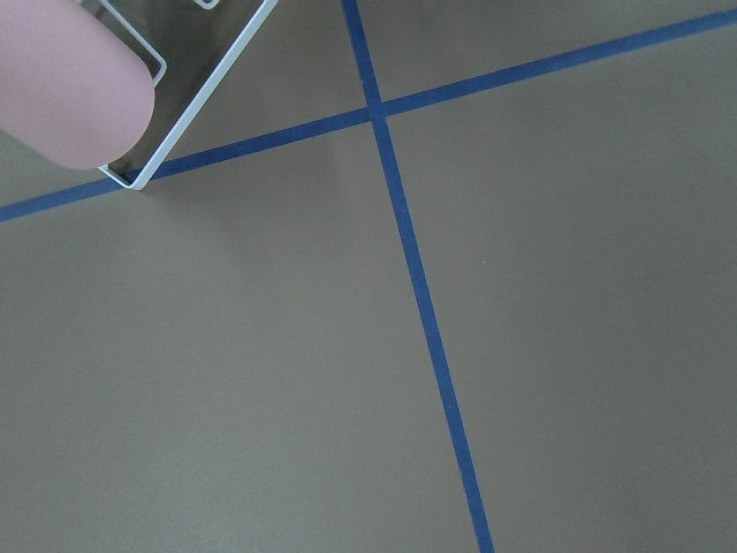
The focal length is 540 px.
- At what distance from the camera does the surface at (119, 204) appear?
A: 72.8 centimeters
B: 288.7 centimeters
C: 145.0 centimeters
D: 36.6 centimeters
- D
- camera to the surface at (332, 447) distance pls
A: 37.1 centimeters
B: 80.2 centimeters
- A
- Is the surface at (691, 341) at less than 50 centimeters from the camera?
A: No
B: Yes
- B
- Range to the surface at (230, 318)?
A: 36.8 centimeters
B: 63.8 centimeters
C: 12.2 centimeters
D: 21.2 centimeters
- A
- How far away from the viewer does the surface at (192, 258) sit?
A: 11.9 centimeters
B: 36.6 centimeters
C: 20.9 centimeters
D: 6.8 centimeters
- B
- The surface at (523, 333) is how far from the camera?
A: 36.2 centimeters
B: 19.4 centimeters
- A
